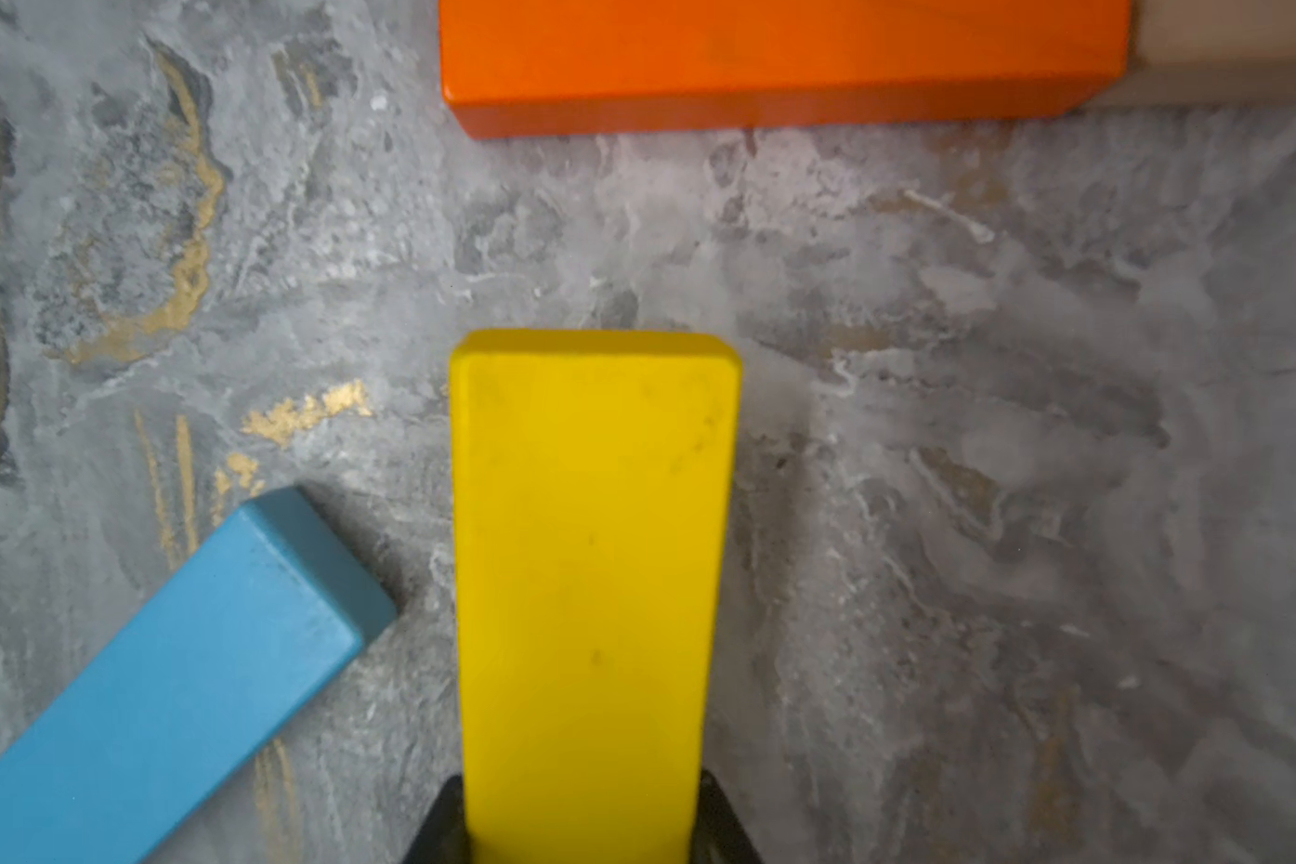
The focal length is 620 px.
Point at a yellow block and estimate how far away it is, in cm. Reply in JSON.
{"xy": [591, 532], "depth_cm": 6.8}
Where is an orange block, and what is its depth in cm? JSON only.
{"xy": [777, 2], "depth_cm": 8.2}
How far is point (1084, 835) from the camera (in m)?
0.105
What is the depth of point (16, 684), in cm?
11.8
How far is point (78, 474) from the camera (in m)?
0.112
